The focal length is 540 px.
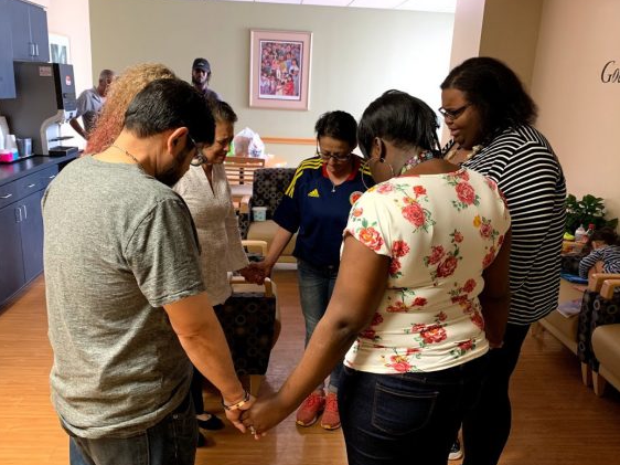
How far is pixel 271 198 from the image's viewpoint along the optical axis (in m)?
4.54

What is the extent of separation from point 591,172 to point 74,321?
4198mm

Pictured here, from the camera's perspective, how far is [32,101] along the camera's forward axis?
4.70 metres

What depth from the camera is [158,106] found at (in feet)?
3.55

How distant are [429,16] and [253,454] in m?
6.87

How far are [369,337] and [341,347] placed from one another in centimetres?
7

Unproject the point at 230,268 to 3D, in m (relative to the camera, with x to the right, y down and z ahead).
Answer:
(-0.32, 0.15, 2.15)

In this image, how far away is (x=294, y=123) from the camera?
7.78 m

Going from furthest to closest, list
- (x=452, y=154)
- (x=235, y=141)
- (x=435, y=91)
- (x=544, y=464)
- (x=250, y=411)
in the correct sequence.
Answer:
(x=435, y=91) → (x=235, y=141) → (x=544, y=464) → (x=452, y=154) → (x=250, y=411)

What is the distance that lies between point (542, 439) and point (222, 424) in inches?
59.2

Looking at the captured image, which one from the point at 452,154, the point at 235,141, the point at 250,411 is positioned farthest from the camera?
the point at 235,141

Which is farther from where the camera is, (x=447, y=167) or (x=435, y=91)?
(x=435, y=91)

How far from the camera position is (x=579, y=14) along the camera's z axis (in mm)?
4474

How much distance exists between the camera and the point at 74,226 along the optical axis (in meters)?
1.01

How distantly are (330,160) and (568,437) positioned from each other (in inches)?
68.4

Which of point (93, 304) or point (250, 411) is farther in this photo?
point (250, 411)

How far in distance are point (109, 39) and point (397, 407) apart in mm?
7584

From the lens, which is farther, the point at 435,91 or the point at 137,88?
the point at 435,91

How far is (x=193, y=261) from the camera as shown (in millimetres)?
1047

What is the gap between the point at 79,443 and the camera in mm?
1206

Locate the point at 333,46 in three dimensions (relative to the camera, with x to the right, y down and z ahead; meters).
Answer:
(0.33, -2.61, 7.60)

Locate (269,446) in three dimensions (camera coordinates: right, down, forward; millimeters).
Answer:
(-180, 957, 2388)

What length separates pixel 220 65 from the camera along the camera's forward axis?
24.8 ft
